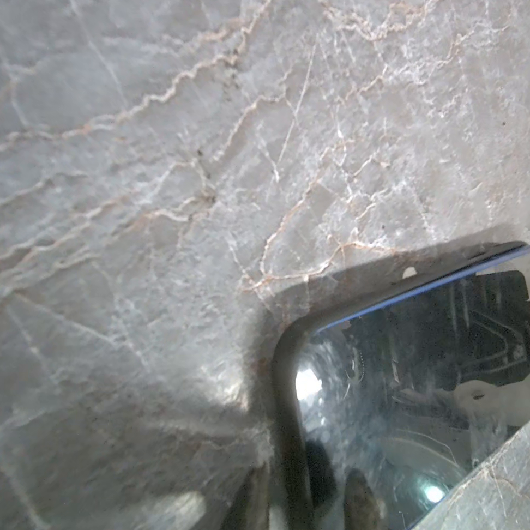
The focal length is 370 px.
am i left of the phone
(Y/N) Y.
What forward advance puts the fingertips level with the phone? 28 millimeters.
